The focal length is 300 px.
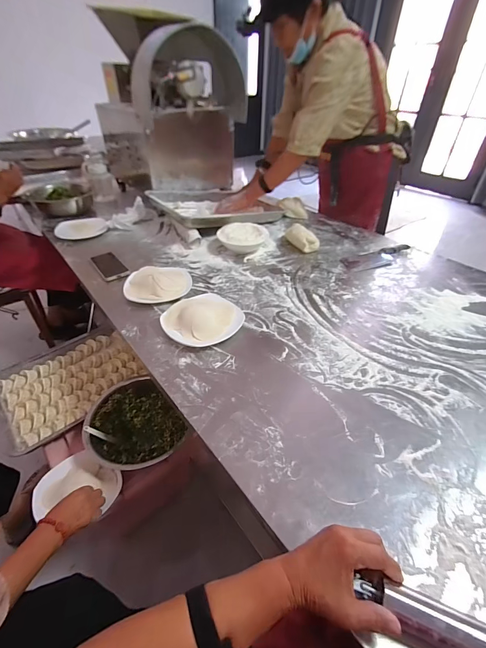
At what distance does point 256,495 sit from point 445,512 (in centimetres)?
26.1

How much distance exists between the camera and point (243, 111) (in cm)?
118.4

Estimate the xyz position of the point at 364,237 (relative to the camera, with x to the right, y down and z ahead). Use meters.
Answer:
(0.456, -0.324, 1.139)

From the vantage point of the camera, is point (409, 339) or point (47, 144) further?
point (47, 144)

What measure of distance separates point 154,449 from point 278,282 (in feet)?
1.88

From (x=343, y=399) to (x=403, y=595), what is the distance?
28.2 cm

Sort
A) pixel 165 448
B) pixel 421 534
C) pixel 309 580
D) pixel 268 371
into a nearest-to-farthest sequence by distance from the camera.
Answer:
1. pixel 309 580
2. pixel 421 534
3. pixel 268 371
4. pixel 165 448

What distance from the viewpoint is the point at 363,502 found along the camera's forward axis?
42.8cm

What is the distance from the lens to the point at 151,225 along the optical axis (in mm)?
1192

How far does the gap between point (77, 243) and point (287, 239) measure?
75.0cm

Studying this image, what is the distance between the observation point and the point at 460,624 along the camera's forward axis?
31.1 cm

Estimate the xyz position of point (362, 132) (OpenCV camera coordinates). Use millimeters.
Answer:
(405, -649, 1025)

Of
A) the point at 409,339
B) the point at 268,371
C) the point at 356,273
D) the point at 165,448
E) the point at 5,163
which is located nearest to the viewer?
the point at 268,371

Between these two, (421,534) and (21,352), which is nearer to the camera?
(421,534)

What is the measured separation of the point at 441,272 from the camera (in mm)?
947

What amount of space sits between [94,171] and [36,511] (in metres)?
1.09

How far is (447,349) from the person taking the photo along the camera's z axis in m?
0.68

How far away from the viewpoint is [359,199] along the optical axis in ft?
3.83

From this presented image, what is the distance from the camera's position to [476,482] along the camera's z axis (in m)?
0.45

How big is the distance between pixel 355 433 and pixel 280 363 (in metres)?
0.20

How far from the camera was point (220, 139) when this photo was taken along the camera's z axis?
1.25 meters

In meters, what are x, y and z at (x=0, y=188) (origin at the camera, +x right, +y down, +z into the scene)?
(-0.823, -0.459, 1.025)

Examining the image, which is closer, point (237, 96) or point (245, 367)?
point (245, 367)
